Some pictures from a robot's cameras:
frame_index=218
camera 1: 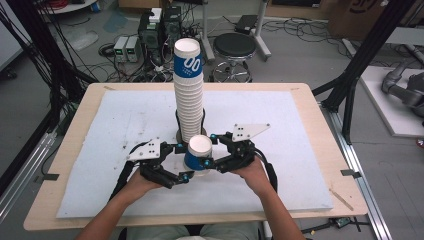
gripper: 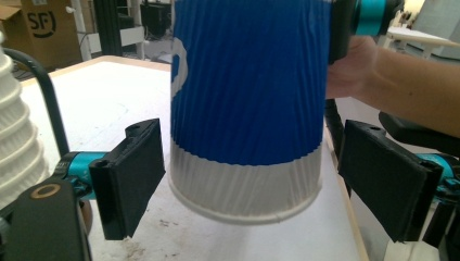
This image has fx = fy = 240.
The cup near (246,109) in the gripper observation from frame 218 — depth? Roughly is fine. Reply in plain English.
Somewhere near 8 centimetres.
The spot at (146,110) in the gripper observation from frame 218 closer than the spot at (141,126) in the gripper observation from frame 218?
nope
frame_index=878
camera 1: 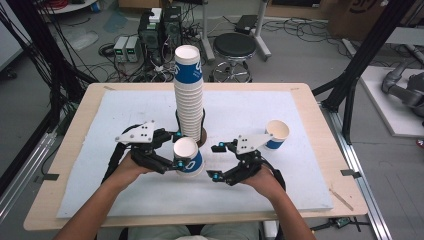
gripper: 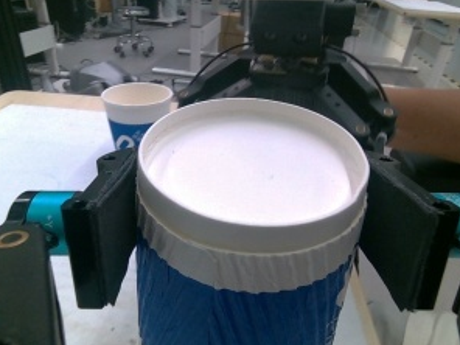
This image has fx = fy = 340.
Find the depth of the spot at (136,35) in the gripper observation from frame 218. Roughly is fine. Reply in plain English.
The spot at (136,35) in the gripper observation from frame 218 sits about 247 centimetres away.
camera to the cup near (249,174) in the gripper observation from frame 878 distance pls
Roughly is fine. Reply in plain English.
Estimated at 9 centimetres.
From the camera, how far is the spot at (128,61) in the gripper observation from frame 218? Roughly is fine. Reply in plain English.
Estimated at 58 centimetres.
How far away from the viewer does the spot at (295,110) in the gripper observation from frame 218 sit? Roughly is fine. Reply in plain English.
About 8 centimetres from the camera.
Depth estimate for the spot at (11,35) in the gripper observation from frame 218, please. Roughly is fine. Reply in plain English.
194 centimetres, roughly.
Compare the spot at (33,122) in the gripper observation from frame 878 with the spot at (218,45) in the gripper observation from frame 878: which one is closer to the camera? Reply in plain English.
It's the spot at (33,122) in the gripper observation from frame 878.
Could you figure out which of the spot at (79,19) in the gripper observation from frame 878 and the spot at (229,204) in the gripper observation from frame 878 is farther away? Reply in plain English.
The farther one is the spot at (79,19) in the gripper observation from frame 878.
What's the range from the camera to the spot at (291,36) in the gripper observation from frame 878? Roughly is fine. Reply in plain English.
Approximately 19 centimetres.
